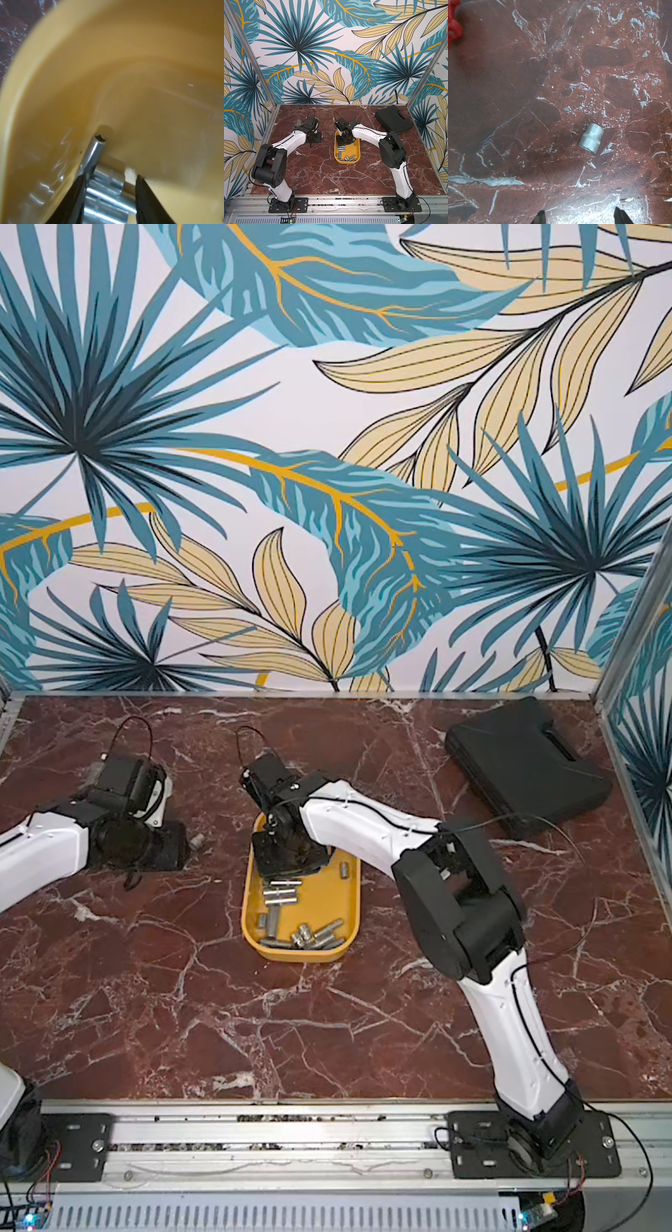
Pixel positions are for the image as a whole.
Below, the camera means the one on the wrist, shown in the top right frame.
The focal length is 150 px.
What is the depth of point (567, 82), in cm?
14.6
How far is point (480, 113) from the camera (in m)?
0.133
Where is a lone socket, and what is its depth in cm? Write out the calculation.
Pixel: (591, 137)
Opposite edges: (586, 150), (598, 125)
Apparent size = √((598 − 586)² + (150 − 125)²) = 28 px
Actual size ≈ 2.4 cm
Distance from the camera = focal length × actual size ÷ apparent size = 150 × 2.4 ÷ 28 = 12.9 cm
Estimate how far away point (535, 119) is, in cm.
14.2
